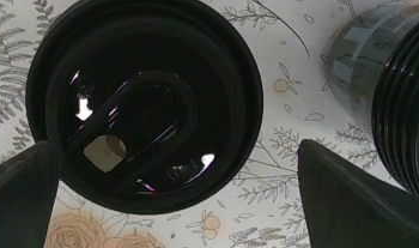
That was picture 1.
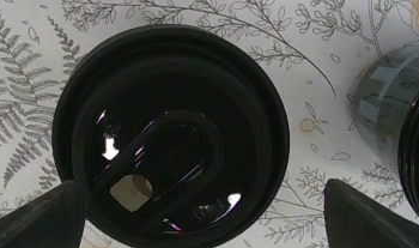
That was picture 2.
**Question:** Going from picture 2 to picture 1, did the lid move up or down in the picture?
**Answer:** up

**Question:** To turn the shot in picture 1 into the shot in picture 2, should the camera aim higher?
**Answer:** yes

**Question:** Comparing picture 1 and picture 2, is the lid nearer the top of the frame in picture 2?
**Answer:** no

